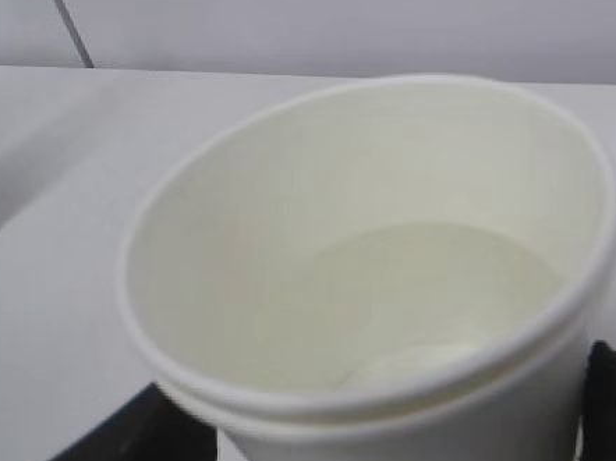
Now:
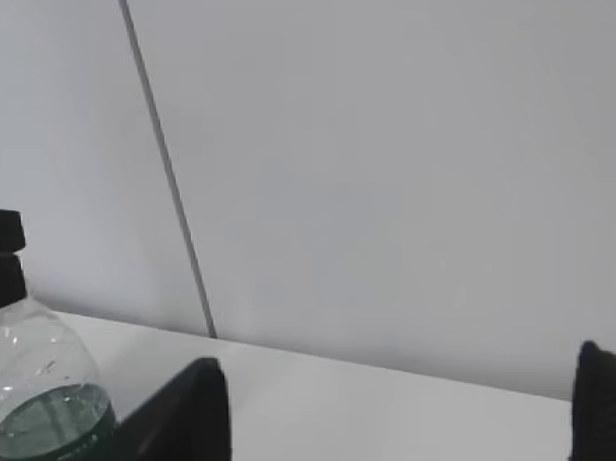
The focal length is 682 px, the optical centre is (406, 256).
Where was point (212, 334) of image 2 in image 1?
[86, 63]
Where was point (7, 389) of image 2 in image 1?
out of view
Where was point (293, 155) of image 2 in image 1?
out of view
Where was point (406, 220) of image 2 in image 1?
out of view
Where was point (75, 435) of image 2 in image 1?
out of view
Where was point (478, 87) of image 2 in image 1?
out of view
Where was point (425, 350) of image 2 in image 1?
[379, 44]
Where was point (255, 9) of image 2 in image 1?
out of view
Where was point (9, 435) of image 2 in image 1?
out of view
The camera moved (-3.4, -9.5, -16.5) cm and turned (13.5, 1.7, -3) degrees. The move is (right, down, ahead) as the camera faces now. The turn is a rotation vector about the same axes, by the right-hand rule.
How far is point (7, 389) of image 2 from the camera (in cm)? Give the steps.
In image 1: out of view, so can't triangulate
Estimated depth ≈ 32.8 cm
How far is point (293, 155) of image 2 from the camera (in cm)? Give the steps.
In image 1: out of view, so can't triangulate
Estimated depth ≈ 47.7 cm
